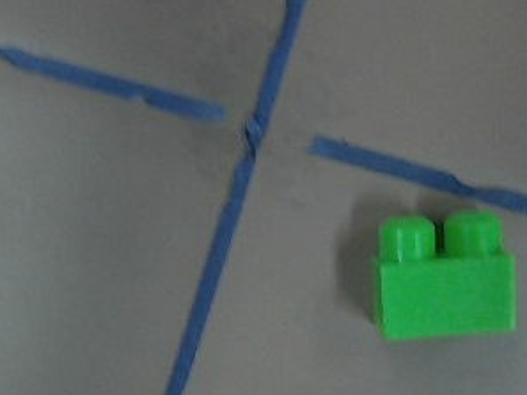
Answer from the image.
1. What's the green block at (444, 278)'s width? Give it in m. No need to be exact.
~0.07 metres
